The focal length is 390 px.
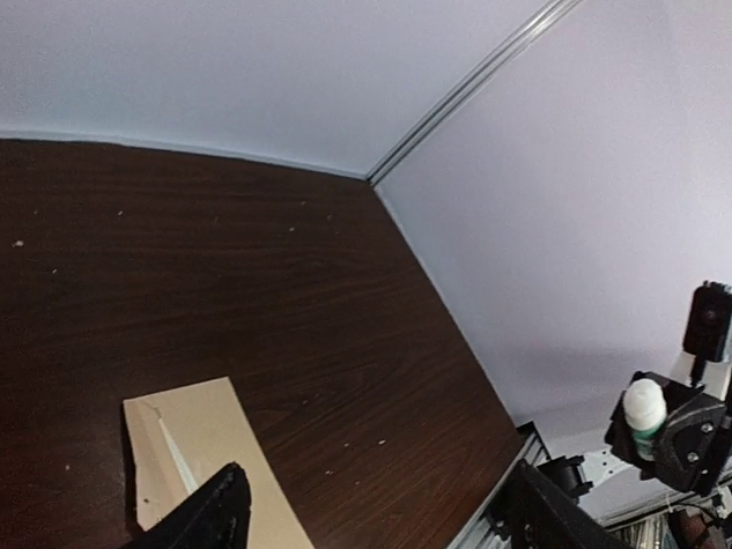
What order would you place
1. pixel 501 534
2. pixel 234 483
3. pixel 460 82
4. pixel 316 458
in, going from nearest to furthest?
pixel 234 483, pixel 316 458, pixel 501 534, pixel 460 82

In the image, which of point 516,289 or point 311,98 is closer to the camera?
point 311,98

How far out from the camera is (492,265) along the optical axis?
81.8cm

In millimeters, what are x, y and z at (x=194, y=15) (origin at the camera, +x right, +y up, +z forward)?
(-225, 340, 401)

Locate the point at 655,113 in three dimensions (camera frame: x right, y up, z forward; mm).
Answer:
(564, 322, 575)

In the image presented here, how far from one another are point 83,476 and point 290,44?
2.005ft

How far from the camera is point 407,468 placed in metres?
0.49

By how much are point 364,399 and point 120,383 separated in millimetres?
318

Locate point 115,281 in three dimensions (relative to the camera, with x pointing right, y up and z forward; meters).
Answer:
(-0.276, -0.006, 0.368)

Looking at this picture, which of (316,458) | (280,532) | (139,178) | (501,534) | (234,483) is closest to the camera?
(234,483)

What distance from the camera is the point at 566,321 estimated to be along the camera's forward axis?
0.72 m

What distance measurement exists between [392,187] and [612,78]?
586 mm

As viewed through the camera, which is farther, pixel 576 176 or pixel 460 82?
pixel 460 82

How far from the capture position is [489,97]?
79.1 cm

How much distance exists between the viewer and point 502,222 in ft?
2.62

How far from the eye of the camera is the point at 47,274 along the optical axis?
314mm

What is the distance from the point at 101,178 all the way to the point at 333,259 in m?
0.39

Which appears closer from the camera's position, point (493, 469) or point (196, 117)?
point (196, 117)

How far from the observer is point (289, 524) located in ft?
1.11

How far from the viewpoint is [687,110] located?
53.2cm

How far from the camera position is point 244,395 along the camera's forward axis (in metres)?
0.40

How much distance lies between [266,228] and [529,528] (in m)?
0.57

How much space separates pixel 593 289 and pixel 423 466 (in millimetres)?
478
